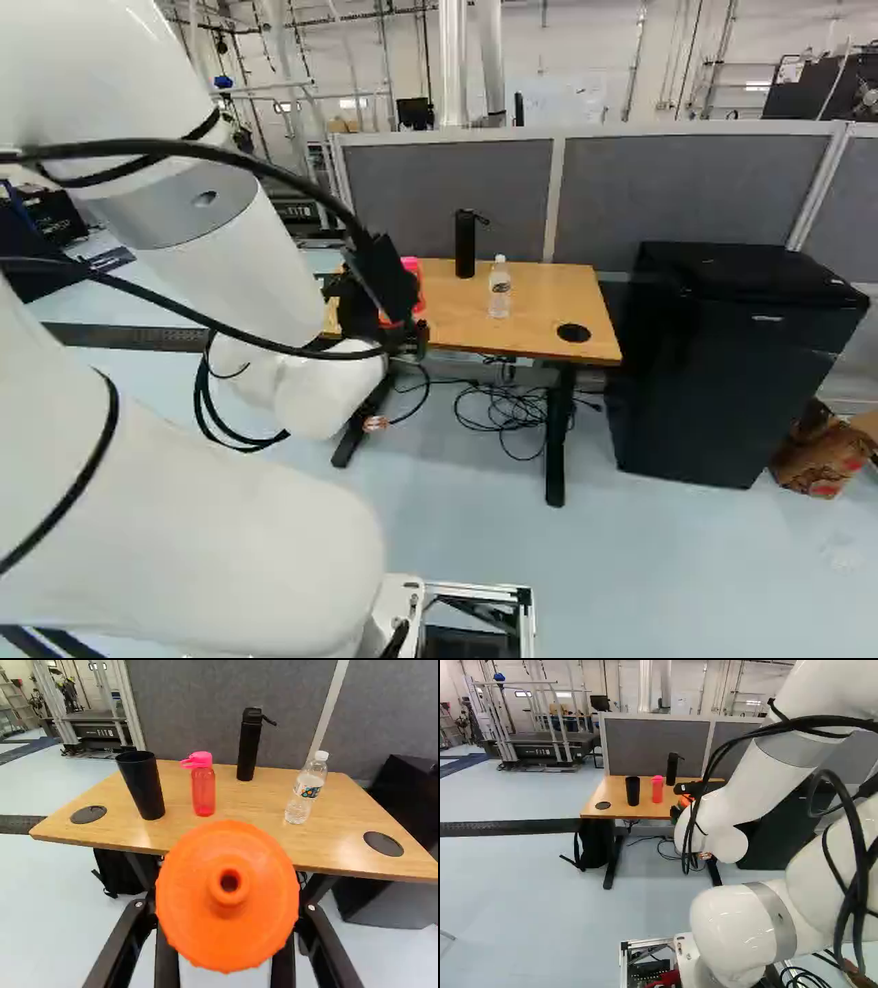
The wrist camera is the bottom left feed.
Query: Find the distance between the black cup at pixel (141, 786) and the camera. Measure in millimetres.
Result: 396
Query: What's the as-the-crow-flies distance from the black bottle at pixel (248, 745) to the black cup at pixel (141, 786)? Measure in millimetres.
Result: 405
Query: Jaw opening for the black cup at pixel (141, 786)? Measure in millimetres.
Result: 77
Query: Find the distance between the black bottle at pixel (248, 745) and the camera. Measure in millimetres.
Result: 594
